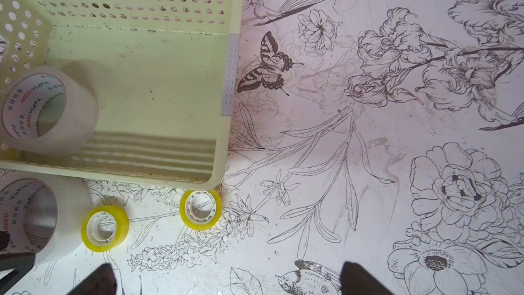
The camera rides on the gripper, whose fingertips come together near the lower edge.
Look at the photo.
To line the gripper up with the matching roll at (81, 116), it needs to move 17.5 cm left.
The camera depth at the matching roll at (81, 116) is 27.7 cm.
